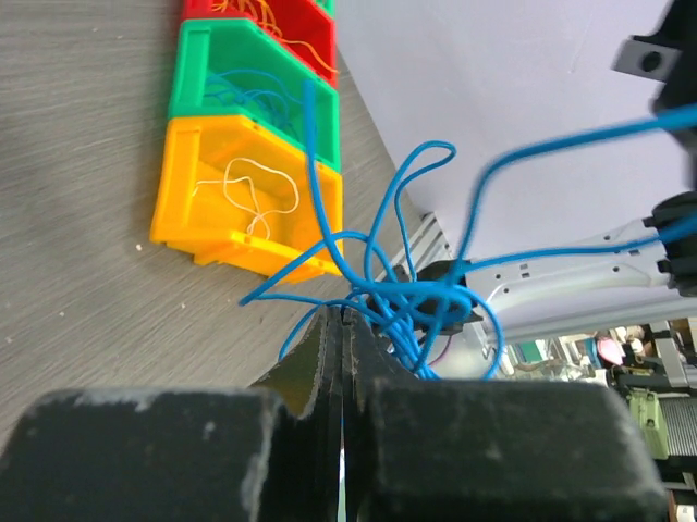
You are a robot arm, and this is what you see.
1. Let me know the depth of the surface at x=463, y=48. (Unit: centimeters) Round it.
68 centimetres
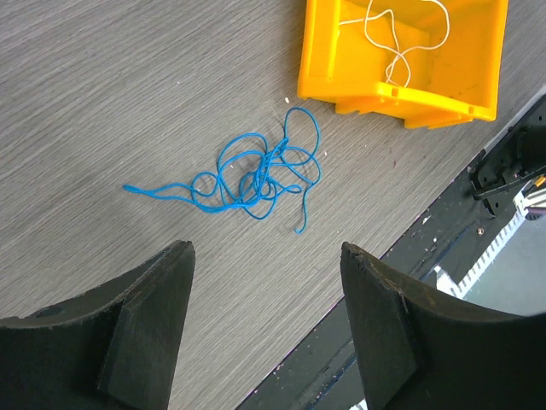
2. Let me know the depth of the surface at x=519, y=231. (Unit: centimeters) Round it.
45 centimetres
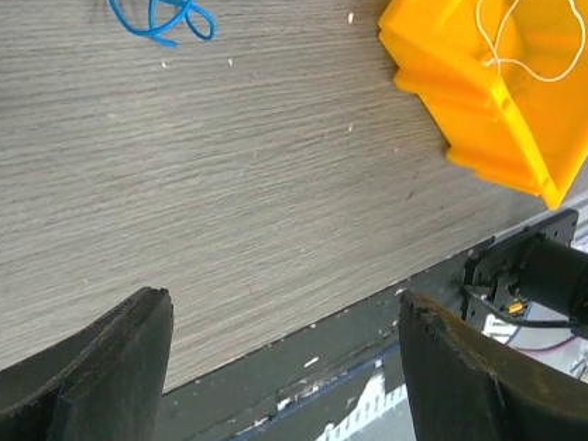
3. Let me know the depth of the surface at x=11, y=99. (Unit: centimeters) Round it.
20 centimetres
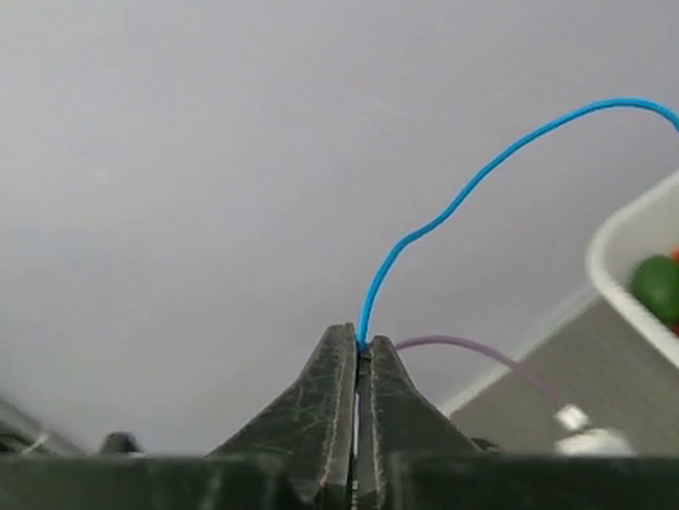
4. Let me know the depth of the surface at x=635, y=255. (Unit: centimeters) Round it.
76 centimetres
